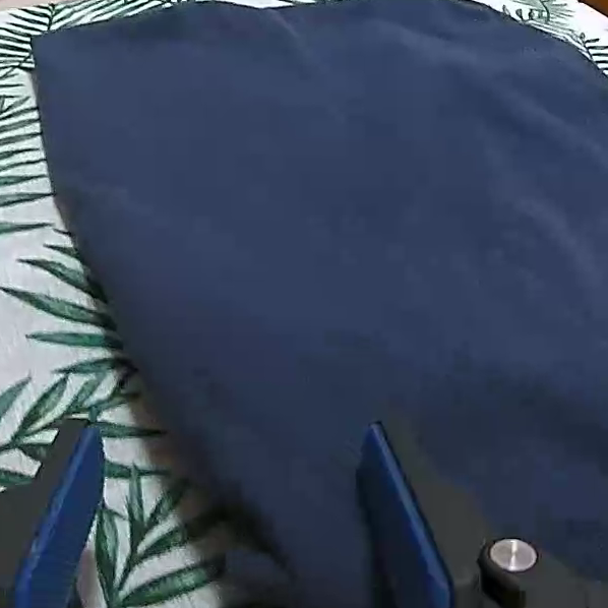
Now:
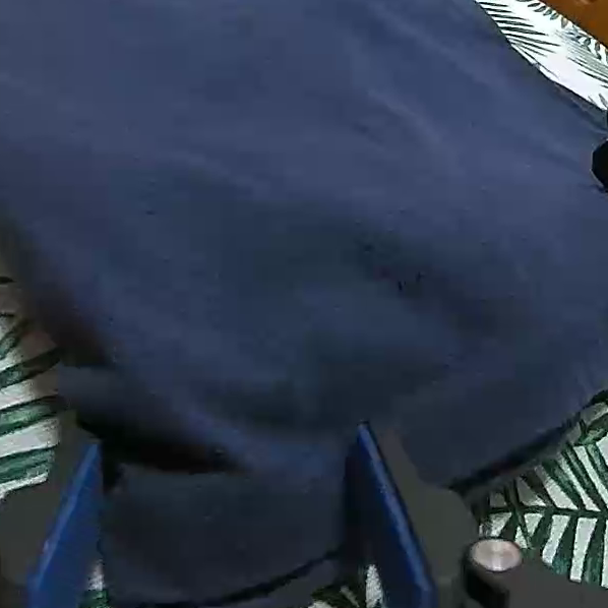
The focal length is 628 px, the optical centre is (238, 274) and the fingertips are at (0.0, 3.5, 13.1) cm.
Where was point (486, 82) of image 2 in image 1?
out of view
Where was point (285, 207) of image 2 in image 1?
[430, 352]
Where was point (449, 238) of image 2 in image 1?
[596, 371]
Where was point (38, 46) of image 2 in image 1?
[165, 156]
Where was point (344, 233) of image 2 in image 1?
[491, 377]
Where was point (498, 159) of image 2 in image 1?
out of view
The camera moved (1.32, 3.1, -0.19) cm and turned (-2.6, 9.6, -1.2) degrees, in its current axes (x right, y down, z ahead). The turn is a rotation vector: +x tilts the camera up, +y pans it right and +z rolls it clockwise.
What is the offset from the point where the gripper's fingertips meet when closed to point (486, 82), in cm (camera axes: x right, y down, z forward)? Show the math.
Match in image 1: out of view, so can't triangulate
Estimated depth ≈ 24.5 cm
Right of the camera ≈ 10.6 cm
Down from the camera ≈ -8.2 cm
Offset = (right, down, depth) - fingertips = (10.6, -8.2, 24.5) - (0.0, 3.5, 13.1) = (10.6, -11.7, 11.4) cm
If I closed now, would that point be between the fingertips? no
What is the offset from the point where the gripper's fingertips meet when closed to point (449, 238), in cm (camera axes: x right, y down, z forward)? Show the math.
Match in image 1: (596, 371)
Lens distortion: too large to triangulate
Estimated depth ≈ 15.5 cm
Right of the camera ≈ 5.4 cm
Down from the camera ≈ -0.9 cm
Offset = (right, down, depth) - fingertips = (5.4, -0.9, 15.5) - (0.0, 3.5, 13.1) = (5.4, -4.4, 2.4) cm
If I closed now, would that point be between the fingertips? no
